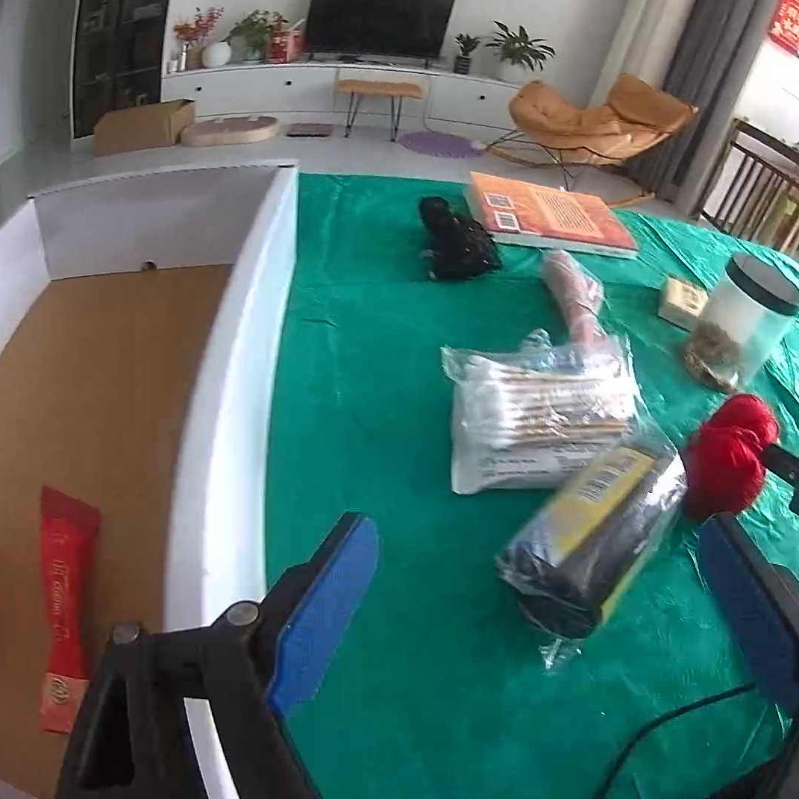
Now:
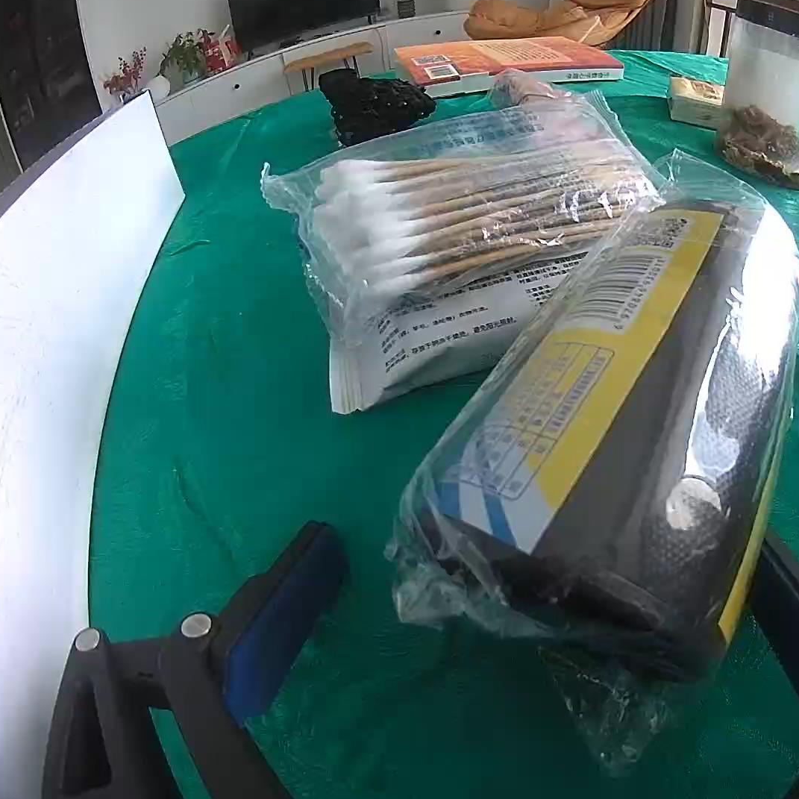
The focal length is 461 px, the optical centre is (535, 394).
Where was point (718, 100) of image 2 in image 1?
[695, 310]
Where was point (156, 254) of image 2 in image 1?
[285, 312]
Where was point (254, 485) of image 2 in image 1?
[400, 516]
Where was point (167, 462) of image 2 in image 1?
[333, 489]
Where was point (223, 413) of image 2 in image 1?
[374, 469]
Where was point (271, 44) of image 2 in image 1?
[333, 53]
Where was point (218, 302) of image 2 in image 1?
[354, 386]
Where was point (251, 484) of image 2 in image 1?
[399, 515]
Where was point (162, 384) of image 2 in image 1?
[319, 433]
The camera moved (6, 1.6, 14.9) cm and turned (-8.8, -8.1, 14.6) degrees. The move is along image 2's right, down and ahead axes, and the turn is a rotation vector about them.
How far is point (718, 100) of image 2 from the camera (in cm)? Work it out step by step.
Match in image 1: (695, 310)
Lens distortion: too large to triangulate
Depth by eye: about 28.6 cm
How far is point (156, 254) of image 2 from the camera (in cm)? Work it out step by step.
Match in image 1: (285, 312)
Lens distortion: too large to triangulate
Depth by eye: about 20.6 cm
